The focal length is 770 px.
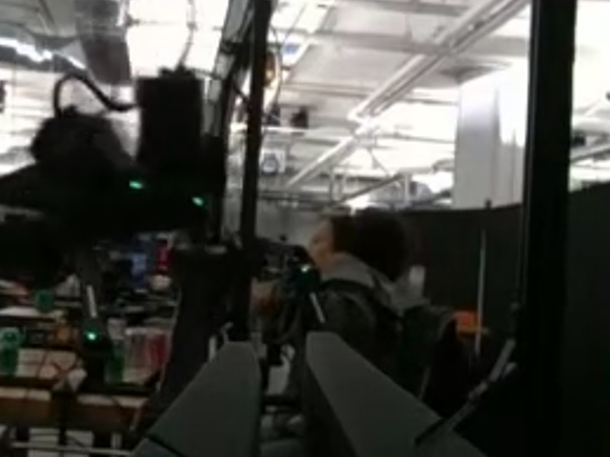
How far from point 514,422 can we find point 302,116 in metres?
4.578

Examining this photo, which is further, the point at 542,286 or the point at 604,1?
the point at 604,1

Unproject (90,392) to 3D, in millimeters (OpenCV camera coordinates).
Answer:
(-539, 412, 1855)

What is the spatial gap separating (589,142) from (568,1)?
4.735 meters

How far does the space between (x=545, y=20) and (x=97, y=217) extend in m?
0.535

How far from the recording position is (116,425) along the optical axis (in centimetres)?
175.2

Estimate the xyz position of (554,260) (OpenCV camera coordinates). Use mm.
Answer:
(253, 34, 833)

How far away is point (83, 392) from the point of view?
183.5 centimetres

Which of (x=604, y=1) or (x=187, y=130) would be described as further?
(x=604, y=1)

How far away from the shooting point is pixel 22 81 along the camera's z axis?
5.244 metres

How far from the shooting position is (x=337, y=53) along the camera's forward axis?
5136 millimetres

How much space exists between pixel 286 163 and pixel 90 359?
3.388 metres

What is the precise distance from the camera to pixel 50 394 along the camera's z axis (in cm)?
175.2

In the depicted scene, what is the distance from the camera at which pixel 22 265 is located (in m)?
0.574

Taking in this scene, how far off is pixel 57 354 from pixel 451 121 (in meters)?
3.757

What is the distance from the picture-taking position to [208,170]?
660 millimetres

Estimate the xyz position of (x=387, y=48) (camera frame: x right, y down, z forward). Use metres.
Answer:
(0.507, -1.153, 5.051)

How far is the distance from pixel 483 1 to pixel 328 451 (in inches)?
188.65

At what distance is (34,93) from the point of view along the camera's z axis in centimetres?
526.2

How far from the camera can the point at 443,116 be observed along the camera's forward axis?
17.807ft

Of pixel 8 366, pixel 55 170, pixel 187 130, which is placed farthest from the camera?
pixel 8 366

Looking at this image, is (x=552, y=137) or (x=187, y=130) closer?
(x=187, y=130)

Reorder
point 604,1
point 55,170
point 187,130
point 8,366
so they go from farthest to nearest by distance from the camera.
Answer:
point 604,1 > point 8,366 > point 187,130 > point 55,170
